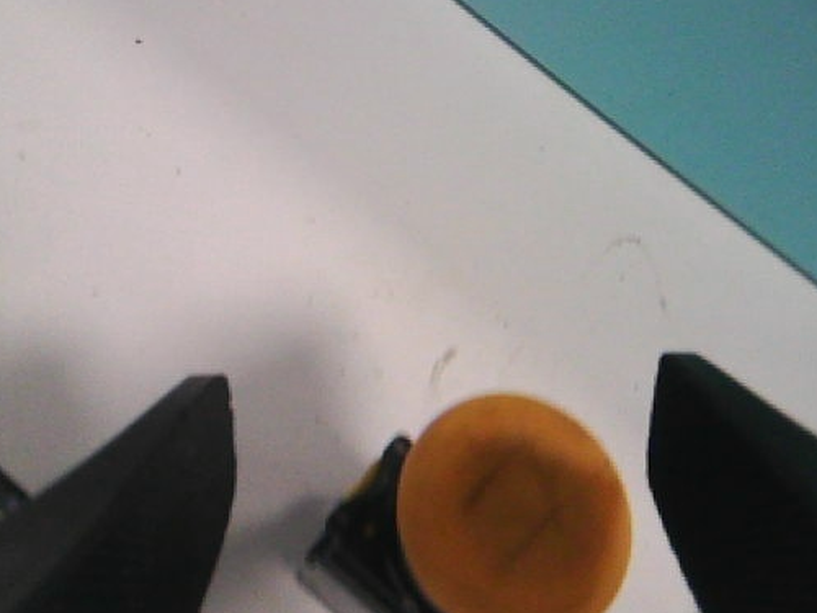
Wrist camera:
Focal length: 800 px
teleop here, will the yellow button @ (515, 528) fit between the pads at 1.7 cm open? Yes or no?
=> no
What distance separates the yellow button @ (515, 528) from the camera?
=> 11.8 cm
